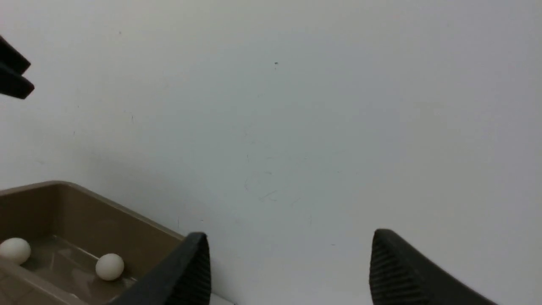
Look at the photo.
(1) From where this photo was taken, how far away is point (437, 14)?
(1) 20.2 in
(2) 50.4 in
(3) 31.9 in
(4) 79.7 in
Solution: (1)
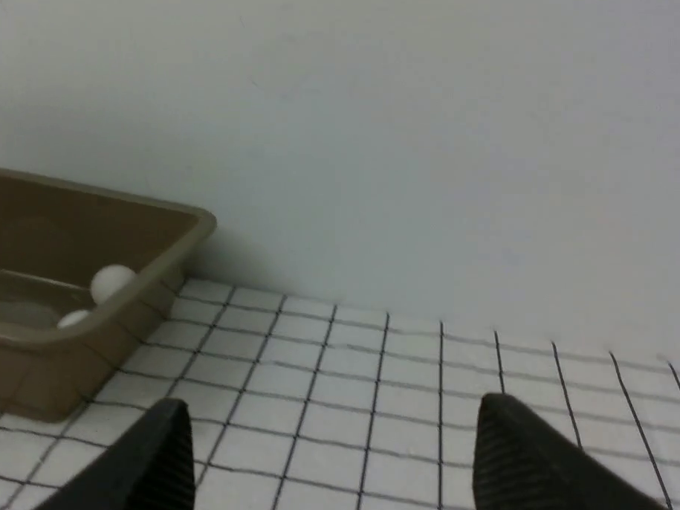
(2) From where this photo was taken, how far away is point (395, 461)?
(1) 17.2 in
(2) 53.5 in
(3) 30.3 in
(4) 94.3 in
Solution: (1)
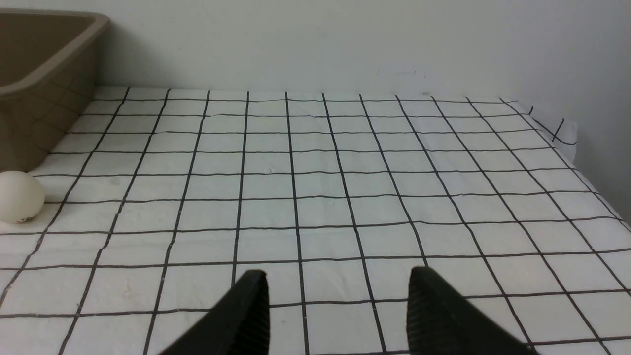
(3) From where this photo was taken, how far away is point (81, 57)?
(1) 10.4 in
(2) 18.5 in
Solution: (2)
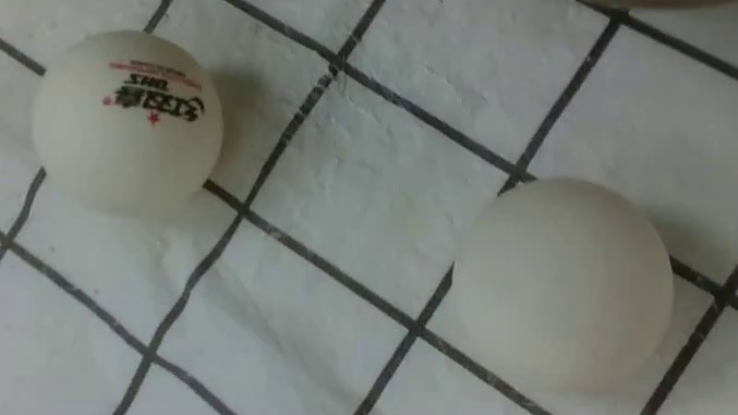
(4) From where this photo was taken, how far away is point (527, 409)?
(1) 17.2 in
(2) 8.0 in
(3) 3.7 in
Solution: (2)
